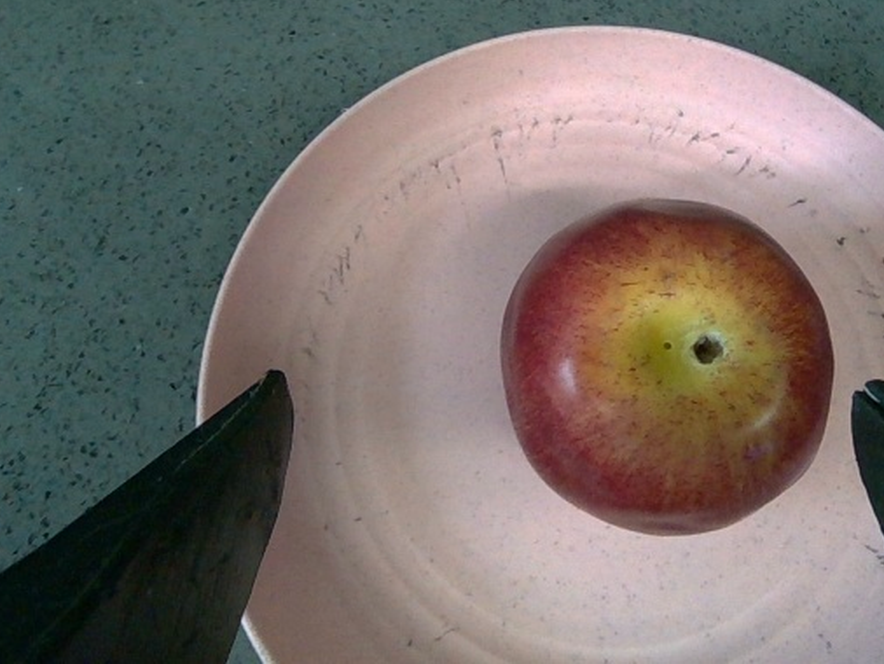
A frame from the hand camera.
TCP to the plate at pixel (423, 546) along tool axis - 46 millimeters
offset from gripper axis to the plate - Left: 30 millimeters and down: 93 millimeters
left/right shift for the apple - Right: 25 millimeters
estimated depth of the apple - 141 millimeters
